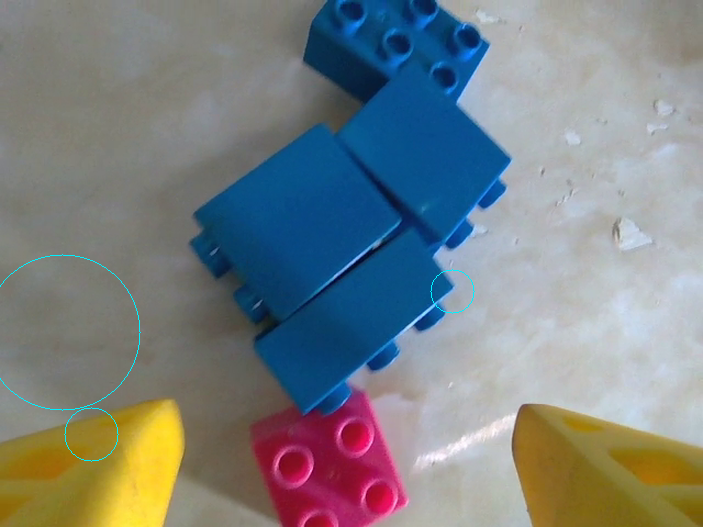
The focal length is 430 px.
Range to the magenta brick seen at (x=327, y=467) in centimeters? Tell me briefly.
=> Approximately 10.5 cm.
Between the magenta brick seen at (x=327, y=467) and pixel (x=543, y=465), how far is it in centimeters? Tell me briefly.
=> Roughly 5.0 cm.
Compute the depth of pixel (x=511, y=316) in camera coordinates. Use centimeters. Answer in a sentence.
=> Its depth is about 14.4 cm.
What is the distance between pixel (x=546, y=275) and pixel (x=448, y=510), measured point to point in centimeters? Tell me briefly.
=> About 8.3 cm apart.
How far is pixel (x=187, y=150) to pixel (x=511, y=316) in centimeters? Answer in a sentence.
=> It comes to 11.6 cm.
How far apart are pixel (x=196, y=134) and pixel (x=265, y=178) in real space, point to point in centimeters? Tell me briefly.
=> About 4.4 cm apart.
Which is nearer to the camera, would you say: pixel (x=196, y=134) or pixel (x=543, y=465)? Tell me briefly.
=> Closer: pixel (x=543, y=465)
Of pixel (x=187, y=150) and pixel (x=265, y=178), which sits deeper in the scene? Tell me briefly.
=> Pixel (x=187, y=150).
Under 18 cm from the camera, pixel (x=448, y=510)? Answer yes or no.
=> yes
